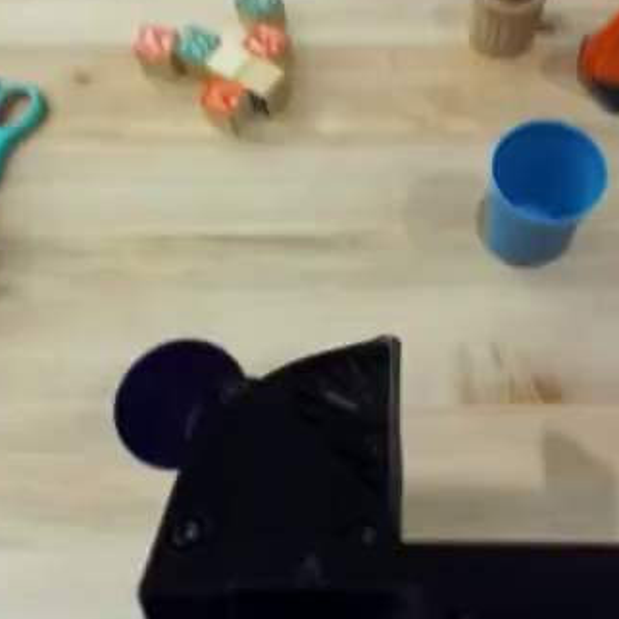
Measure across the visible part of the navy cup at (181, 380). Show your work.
True size ≈ 7.5 cm
Edge pixels: (130, 451), (210, 342)
Size in pixels = √((210 - 130)² + (451 - 342)²) = 135 px
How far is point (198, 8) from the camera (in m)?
0.62
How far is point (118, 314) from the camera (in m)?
0.52
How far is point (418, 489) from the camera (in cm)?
47.9
